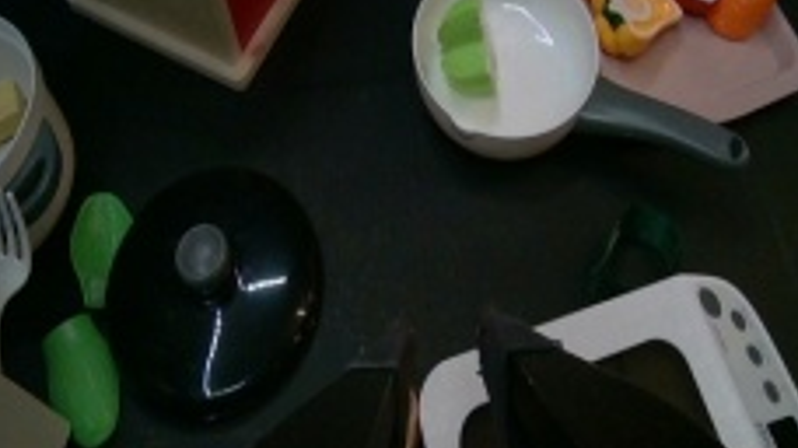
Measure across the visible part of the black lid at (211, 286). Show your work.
Real size ≈ 10.7 cm
Endpoints: (141, 216), (290, 365)
Apparent size = √((290 − 141)² + (365 − 216)²) = 211 px
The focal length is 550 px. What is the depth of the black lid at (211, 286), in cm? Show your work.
Depth = focal length × real size ÷ apparent size = 550 × 10.7 ÷ 211 = 27.9 cm
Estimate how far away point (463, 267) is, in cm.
32.1
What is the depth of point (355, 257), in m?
0.321
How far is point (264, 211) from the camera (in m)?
0.311
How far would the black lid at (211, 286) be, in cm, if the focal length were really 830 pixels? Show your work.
Depth = focal length × real size ÷ apparent size = 830 × 10.7 ÷ 211 = 42.1 cm
